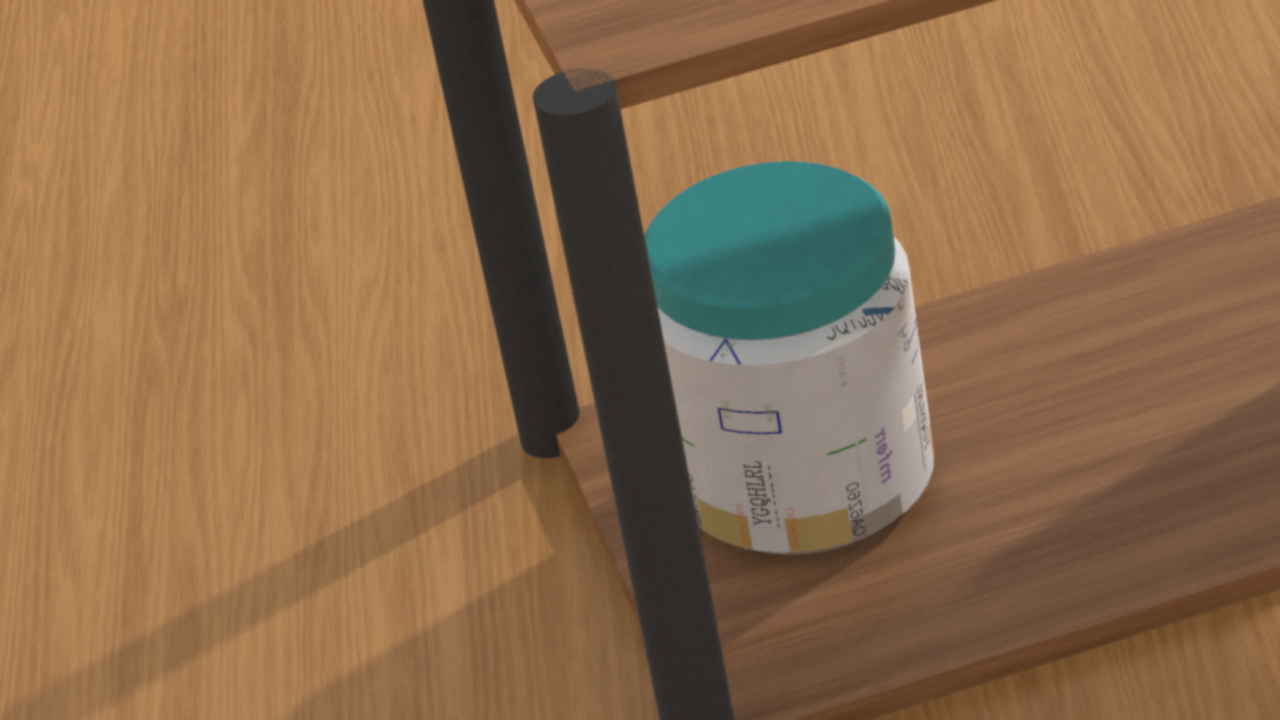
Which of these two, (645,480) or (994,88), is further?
(994,88)

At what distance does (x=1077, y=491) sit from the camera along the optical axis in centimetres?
105.7

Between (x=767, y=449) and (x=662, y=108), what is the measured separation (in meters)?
0.290

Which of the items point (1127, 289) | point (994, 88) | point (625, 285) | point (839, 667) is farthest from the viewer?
point (994, 88)

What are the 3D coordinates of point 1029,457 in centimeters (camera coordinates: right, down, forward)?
(12.0, 3.0, 107.3)

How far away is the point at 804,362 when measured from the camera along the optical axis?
1.004m

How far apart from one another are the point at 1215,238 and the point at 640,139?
0.228 metres

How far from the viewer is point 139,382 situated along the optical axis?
119.5 centimetres

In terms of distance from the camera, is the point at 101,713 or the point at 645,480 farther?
the point at 101,713

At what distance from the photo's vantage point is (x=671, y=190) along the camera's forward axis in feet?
4.068

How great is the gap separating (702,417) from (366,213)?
0.886ft

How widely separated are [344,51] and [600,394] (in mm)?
477

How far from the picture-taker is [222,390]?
118.4 cm

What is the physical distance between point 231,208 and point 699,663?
38.3 centimetres

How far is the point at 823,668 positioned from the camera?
101.0cm

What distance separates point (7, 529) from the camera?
3.739 feet

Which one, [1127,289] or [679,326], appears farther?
[1127,289]

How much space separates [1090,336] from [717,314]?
16.9 centimetres

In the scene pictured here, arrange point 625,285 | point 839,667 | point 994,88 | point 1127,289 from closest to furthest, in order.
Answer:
point 625,285
point 839,667
point 1127,289
point 994,88

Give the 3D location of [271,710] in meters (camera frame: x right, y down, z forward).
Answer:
(-0.111, 0.105, 1.047)

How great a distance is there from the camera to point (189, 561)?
43.74 inches

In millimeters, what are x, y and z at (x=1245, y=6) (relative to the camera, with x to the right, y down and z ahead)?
(222, -130, 1279)

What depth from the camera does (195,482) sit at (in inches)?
45.05
